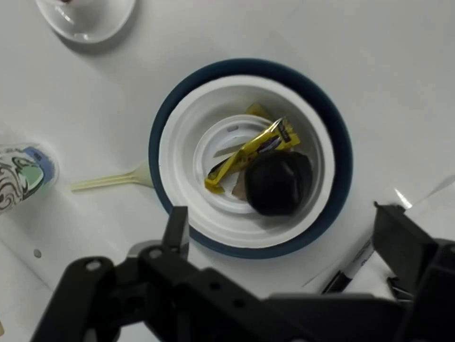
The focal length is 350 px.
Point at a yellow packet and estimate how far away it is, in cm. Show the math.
Pixel: (277, 138)
Edges: (205, 184), (292, 128)
Size in the image = √((292 - 205)² + (184 - 128)²) = 103 px
True size ≈ 9.6 cm
Depth = focal length × true size / size in the image = 350 × 9.6 / 103 = 32.6 cm
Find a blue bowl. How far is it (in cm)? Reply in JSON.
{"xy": [267, 69], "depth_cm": 27.2}
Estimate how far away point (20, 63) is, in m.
0.407
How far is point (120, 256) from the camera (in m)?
0.448
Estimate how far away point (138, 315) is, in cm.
11.6
